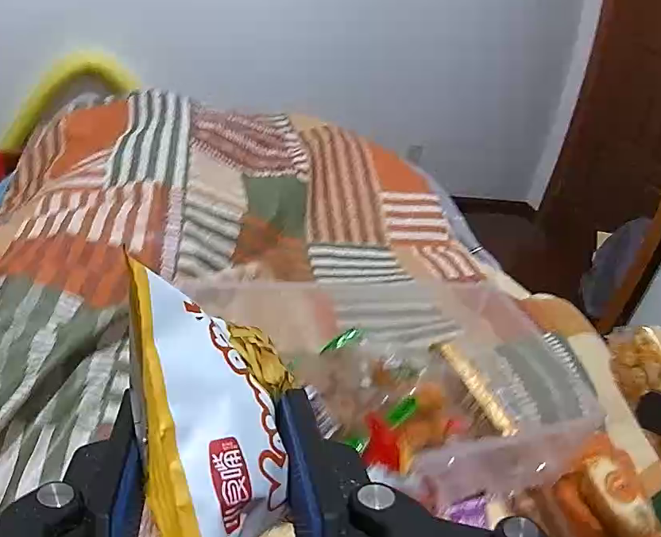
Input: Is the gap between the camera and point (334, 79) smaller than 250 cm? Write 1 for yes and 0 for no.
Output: 1
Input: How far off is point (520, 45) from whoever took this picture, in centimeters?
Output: About 189.5 cm.
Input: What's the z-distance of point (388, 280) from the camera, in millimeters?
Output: It's 623 mm away.
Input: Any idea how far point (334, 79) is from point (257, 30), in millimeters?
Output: Around 341 mm.
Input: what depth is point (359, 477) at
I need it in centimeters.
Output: It's 8.6 cm away.
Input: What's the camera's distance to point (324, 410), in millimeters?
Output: Maybe 280 mm.
